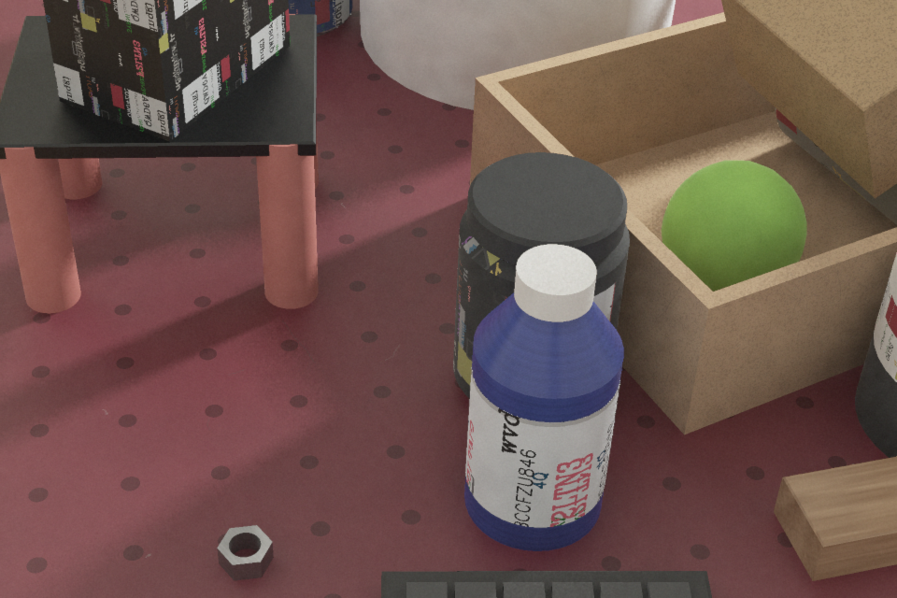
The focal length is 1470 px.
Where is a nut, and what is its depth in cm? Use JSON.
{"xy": [243, 542], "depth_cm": 60.0}
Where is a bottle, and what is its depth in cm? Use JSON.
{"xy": [542, 405], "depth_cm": 55.2}
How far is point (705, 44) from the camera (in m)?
0.80
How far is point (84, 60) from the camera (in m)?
0.65
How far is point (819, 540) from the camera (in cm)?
58.7
